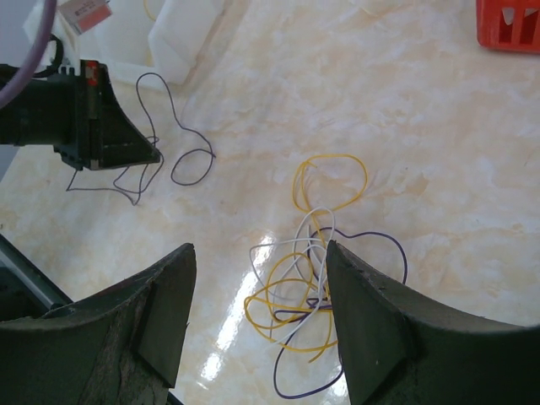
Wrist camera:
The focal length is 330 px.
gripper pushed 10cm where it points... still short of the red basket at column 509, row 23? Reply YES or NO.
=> YES
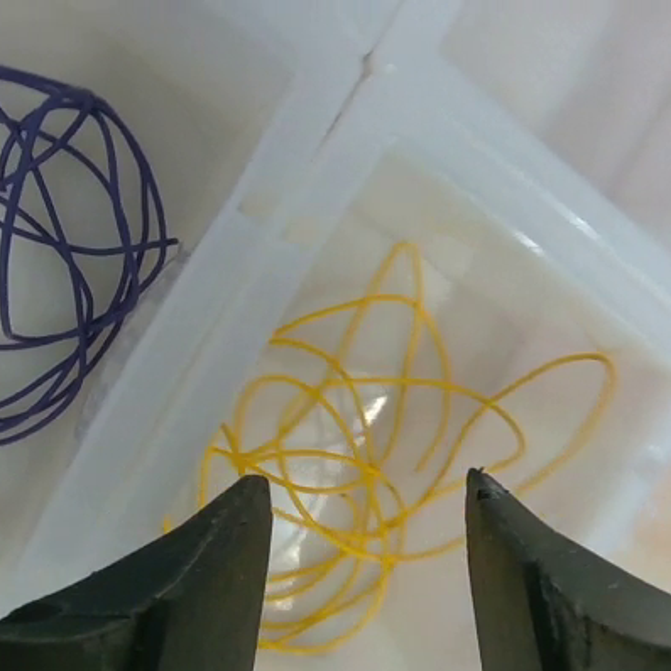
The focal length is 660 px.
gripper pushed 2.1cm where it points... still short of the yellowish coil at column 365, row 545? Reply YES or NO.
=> YES
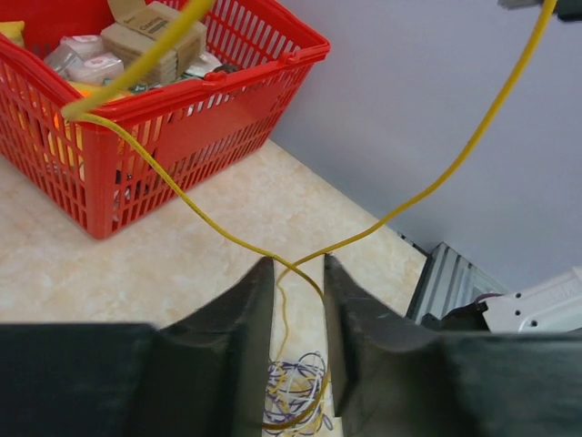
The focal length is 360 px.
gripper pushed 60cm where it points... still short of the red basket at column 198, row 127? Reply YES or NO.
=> NO
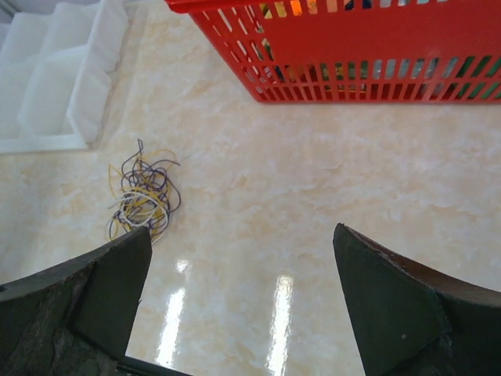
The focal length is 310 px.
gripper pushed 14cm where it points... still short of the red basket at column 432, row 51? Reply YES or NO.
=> YES
